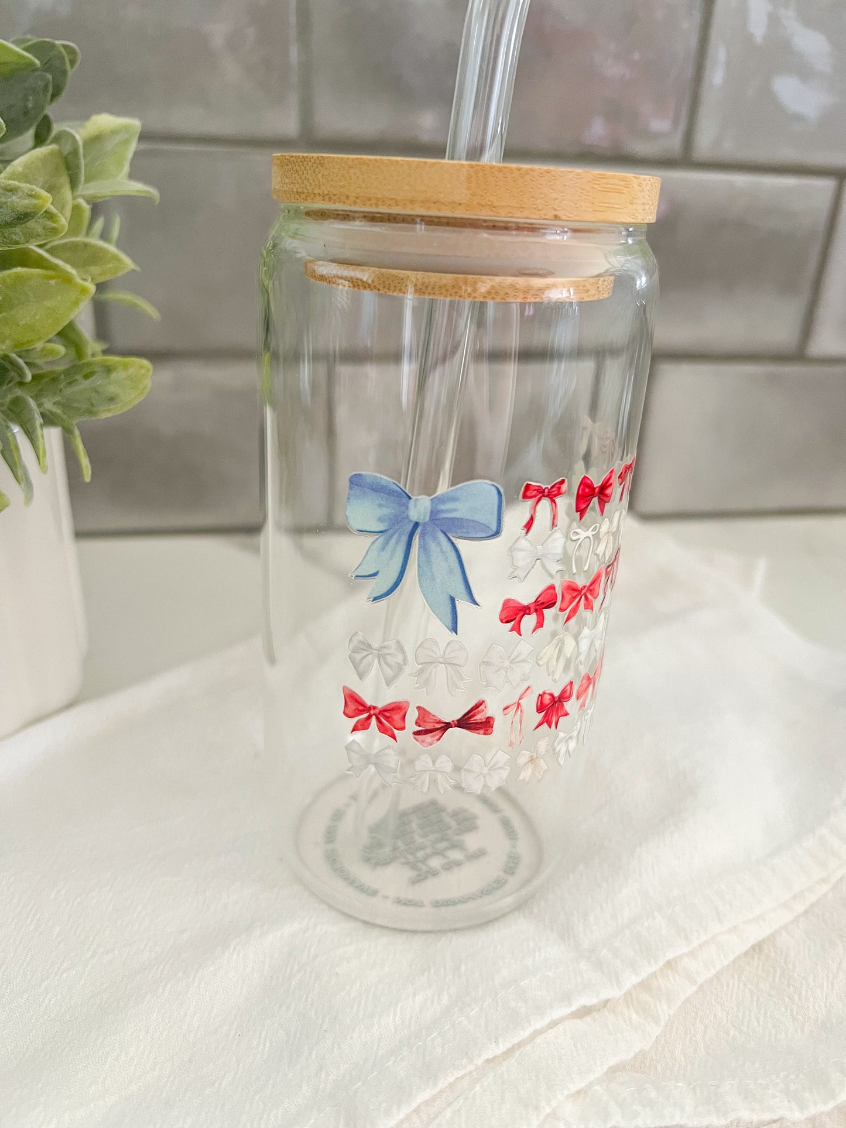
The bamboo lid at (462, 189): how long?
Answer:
6.6 cm
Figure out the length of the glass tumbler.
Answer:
15.6 cm
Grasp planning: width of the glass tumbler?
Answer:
7.3 cm
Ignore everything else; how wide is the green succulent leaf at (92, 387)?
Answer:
1.2 cm
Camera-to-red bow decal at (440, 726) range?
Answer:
28.4 cm
